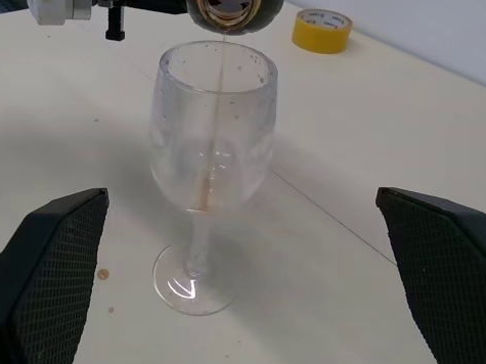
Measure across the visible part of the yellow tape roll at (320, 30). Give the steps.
Physical size ≈ 8.7 cm
Edges: (294, 25), (348, 37)
Apparent size = sqrt((348 - 294)^2 + (37 - 25)^2) = 55 px
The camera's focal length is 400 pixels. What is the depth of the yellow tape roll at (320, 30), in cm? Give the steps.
Depth = focal length * physical size / apparent size = 400 * 8.7 / 55 = 63.3 cm
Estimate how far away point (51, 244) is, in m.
0.068
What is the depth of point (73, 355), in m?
0.078
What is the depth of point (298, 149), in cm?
43.8
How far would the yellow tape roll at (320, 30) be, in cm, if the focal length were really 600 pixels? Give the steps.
Depth = focal length * physical size / apparent size = 600 * 8.7 / 55 = 94.9 cm
